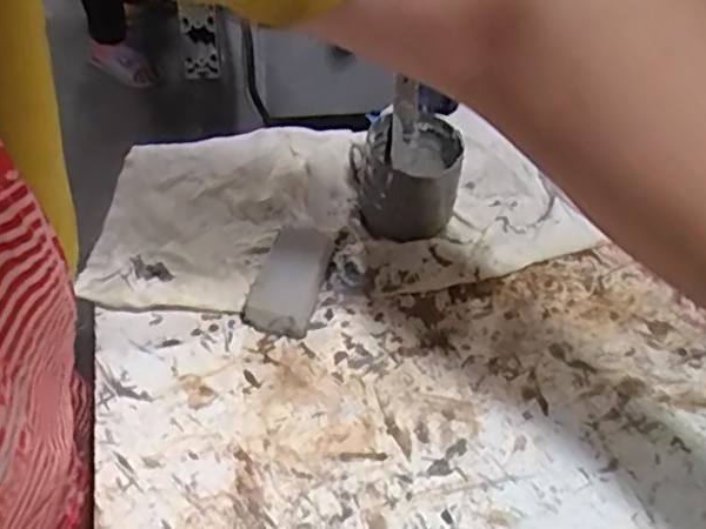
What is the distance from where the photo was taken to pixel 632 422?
41.1 centimetres

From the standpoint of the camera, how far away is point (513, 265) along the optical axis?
19.12 inches

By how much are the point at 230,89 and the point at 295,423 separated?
1.322 meters

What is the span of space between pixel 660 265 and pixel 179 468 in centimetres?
25.0

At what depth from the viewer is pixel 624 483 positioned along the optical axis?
38.5 centimetres

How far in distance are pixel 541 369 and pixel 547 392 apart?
0.65 inches

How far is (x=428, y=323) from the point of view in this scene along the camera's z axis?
1.492 ft

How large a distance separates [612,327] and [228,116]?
1284 mm

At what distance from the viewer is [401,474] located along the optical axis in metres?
0.381

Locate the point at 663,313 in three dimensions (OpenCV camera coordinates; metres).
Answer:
(0.199, 0.031, 0.474)

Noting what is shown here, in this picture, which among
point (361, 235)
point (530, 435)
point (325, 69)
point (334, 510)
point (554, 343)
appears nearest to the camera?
point (334, 510)

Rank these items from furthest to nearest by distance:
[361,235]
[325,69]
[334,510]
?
[325,69], [361,235], [334,510]

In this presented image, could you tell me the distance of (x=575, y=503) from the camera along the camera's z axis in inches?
14.72

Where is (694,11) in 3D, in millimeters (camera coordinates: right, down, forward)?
(108, -80, 233)

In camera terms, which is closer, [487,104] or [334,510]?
[487,104]

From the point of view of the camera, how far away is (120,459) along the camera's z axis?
1.230 feet

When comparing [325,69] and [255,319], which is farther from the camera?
[325,69]

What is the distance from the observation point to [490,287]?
476mm

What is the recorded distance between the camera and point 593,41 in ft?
0.741

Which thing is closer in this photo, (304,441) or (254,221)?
(304,441)

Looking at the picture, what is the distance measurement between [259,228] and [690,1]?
1.088 feet

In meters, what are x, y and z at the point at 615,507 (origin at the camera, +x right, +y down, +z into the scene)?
(0.134, 0.124, 0.376)

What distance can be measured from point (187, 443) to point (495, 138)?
0.333 m
